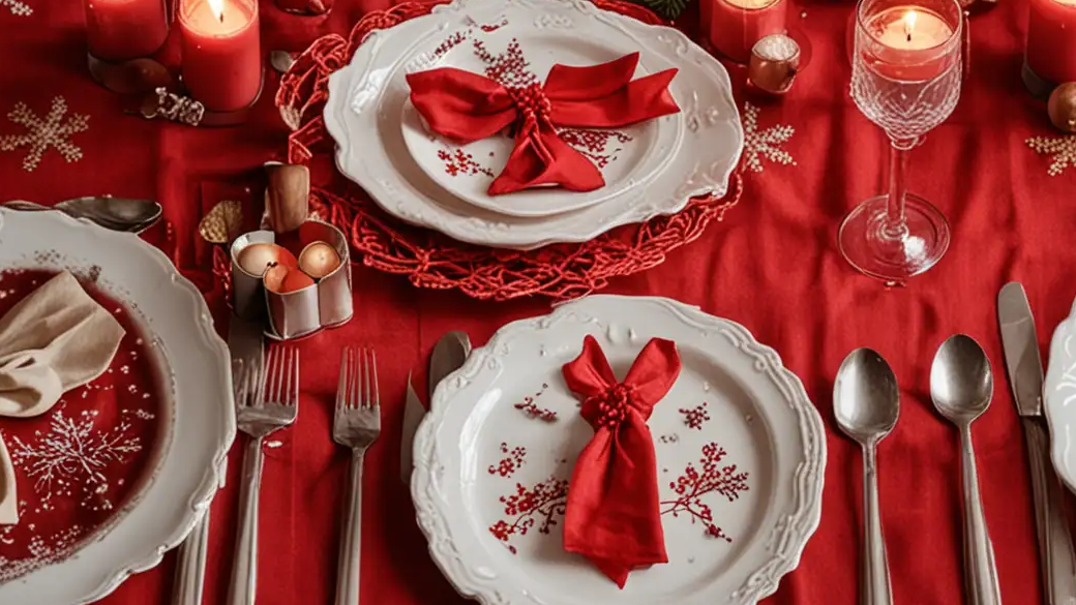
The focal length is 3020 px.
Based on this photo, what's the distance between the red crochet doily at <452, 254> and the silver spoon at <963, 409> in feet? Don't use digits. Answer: One foot
